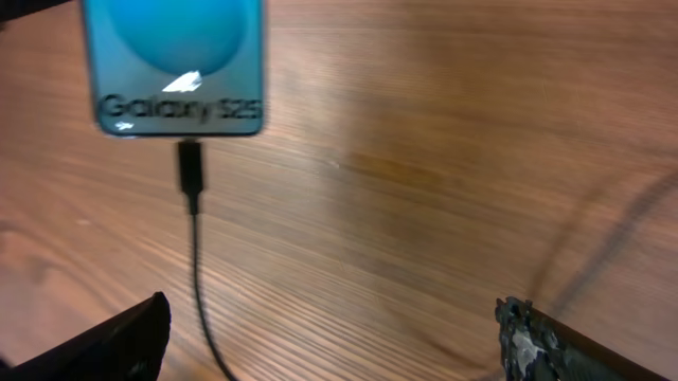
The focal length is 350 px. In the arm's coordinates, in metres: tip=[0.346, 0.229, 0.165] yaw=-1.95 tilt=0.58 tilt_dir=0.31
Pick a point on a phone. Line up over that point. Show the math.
Phone: pixel (175, 49)
Spot straight below the gripper: (426, 238)
Offset right in the image: about -0.080 m
Offset up in the image: about 0.093 m
Image right, in the arm's axes = (cos(yaw), sin(yaw)) = (cos(-1.95), sin(-1.95)) = (-0.370, -0.929)
Image up, in the arm's axes = (-sin(yaw), cos(yaw)) = (0.929, -0.370)
Move = offset right * image right + offset up * image up = -0.080 * (-0.370, -0.929) + 0.093 * (0.929, -0.370) = (0.116, 0.040) m
Goal = tip + move = (0.346, 0.229) + (0.116, 0.040) = (0.462, 0.269) m
Distance to move = sqrt(0.116^2 + 0.040^2) = 0.123 m
Lined up already (within 0.02 m)? 0.123 >= 0.02, so no
